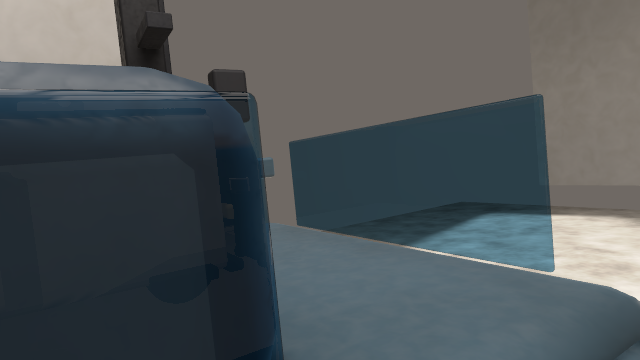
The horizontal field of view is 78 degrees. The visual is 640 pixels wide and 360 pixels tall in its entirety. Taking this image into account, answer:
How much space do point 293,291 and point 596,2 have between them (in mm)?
9573

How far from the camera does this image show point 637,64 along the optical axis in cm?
736.9

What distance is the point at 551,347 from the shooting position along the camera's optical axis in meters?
0.59

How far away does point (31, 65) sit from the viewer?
0.40 meters

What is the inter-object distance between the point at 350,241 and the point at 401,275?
0.45 meters

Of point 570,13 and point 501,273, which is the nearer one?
point 501,273

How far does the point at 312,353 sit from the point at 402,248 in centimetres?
66.9

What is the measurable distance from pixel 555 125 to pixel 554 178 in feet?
3.84

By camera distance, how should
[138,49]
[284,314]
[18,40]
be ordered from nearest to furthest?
[284,314]
[138,49]
[18,40]

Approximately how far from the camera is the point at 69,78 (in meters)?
0.40

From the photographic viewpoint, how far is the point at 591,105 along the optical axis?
8.08m

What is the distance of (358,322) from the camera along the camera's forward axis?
0.71m

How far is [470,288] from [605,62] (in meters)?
9.10

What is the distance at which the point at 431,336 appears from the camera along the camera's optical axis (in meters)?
0.64

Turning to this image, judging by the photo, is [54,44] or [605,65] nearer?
[54,44]

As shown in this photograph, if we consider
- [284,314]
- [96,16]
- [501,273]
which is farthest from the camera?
[96,16]

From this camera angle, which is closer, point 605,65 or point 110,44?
point 110,44

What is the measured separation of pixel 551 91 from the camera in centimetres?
870.7

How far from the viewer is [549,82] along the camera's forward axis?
28.613ft

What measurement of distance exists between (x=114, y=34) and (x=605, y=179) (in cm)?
890.1

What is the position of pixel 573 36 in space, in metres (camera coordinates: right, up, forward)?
(5.240, 2.966, 8.221)

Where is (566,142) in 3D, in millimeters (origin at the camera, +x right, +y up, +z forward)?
(5306, 807, 8561)

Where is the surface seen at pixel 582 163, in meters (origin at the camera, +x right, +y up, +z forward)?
(5.505, 0.346, 8.340)
